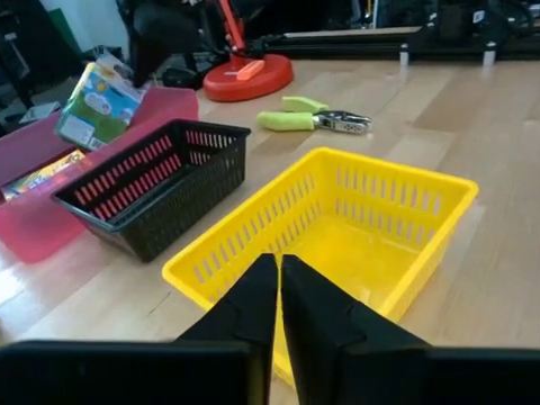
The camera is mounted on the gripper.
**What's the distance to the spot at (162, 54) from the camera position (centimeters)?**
39.7 cm

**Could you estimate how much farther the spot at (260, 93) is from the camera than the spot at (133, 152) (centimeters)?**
20.4 cm

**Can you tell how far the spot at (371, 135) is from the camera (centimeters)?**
40.6 cm

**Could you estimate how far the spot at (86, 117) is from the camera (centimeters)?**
39.2 cm

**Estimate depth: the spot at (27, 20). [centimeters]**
361.0 cm

